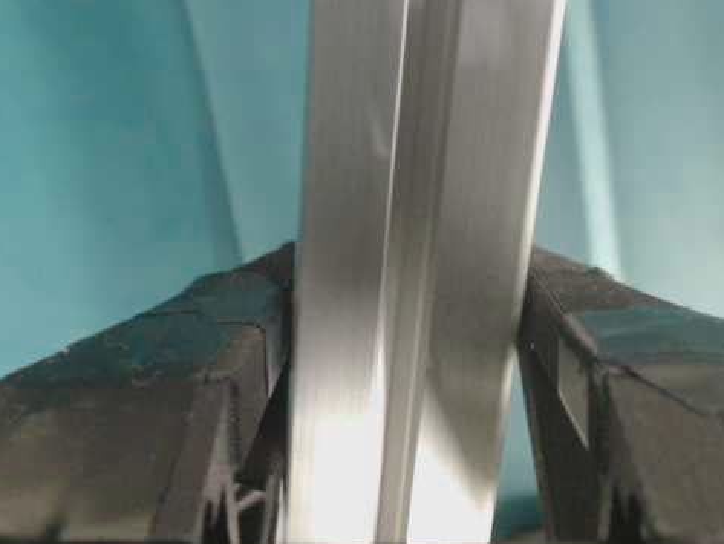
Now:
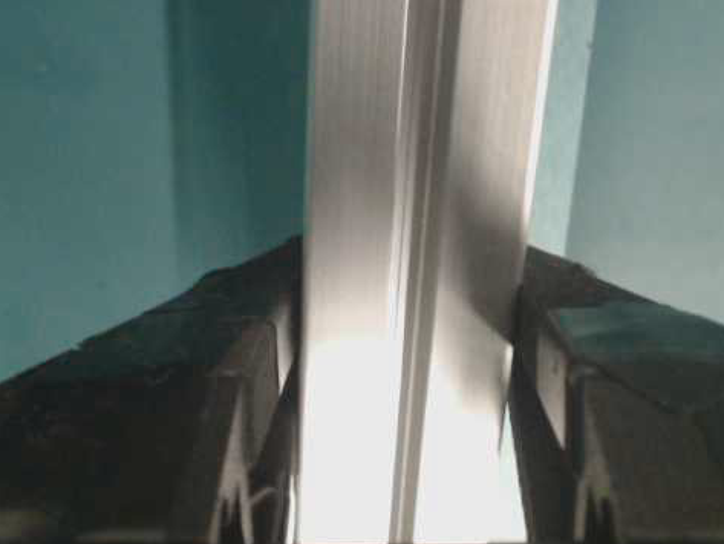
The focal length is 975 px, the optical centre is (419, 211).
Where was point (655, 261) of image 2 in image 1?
[656, 139]
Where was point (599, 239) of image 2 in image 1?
[625, 133]
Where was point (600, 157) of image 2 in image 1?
[615, 91]
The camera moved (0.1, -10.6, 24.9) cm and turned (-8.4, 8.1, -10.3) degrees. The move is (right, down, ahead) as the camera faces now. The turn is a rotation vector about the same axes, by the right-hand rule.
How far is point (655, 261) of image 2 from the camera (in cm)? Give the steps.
Same point in image 1: (656, 139)
Lens distortion: small
With the camera's turn undone = (656, 139) rotated by (8.4, -8.1, 10.3) degrees = (539, 28)
Parallax in y = 28 - 261 = -233 px
Pixels from centre = 28 - 211 = -183 px
Depth = (focal length × move down - pixels from centre × move ahead) / parallax = (975 × (-10.6) - (-183) × 24.9) / (-233) = (-10335 - (-4556.7)) / (-233) = -5778.3 / (-233) = 24.8 cm
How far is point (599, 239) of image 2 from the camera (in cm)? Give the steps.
Same point in image 1: (625, 133)
Lens distortion: small
With the camera's turn undone = (625, 133) rotated by (8.4, -8.1, 10.3) degrees = (511, 16)
Parallax in y = 16 - 239 = -223 px
Pixels from centre = 16 - 211 = -195 px
Depth = (focal length × move down - pixels from centre × move ahead) / parallax = (975 × (-10.6) - (-195) × 24.9) / (-223) = (-10335 - (-4855.5)) / (-223) = -5479.5 / (-223) = 24.6 cm
